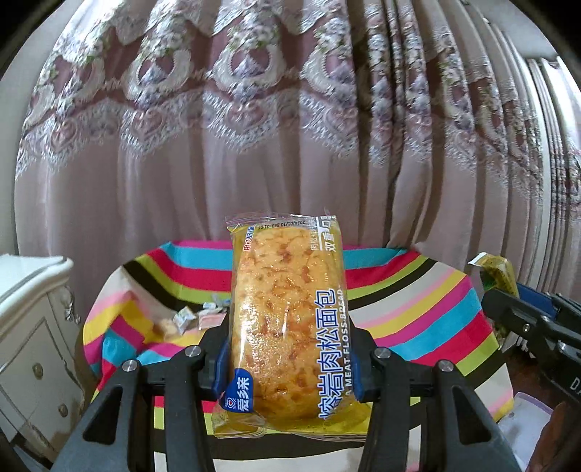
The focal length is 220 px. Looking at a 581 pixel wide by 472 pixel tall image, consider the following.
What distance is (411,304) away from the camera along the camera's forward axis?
20.17 inches

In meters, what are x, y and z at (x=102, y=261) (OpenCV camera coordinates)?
(-0.576, 0.043, 0.523)

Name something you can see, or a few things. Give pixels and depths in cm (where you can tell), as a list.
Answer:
- pink lace curtain (254, 145)
- striped bag (418, 301): 50.6 cm
- clear box (527, 418)
- white carved cabinet (33, 327)

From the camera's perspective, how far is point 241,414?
7.7 centimetres

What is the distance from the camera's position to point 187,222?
638mm

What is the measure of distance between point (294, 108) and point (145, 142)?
1.425 feet

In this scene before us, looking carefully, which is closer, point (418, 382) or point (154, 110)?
point (418, 382)

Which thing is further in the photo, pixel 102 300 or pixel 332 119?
pixel 332 119

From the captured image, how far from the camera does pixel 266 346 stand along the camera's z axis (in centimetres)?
9.0

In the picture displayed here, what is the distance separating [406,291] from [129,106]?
95.3cm

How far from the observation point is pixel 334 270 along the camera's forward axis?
11.3 centimetres

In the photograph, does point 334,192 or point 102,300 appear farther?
point 334,192

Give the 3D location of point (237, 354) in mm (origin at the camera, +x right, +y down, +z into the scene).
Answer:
(-22, 47, 89)

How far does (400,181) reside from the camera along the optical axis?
590 millimetres

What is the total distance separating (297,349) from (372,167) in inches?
24.48

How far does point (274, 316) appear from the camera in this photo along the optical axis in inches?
3.83

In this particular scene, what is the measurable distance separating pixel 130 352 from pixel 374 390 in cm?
44.3

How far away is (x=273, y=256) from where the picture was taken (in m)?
0.118
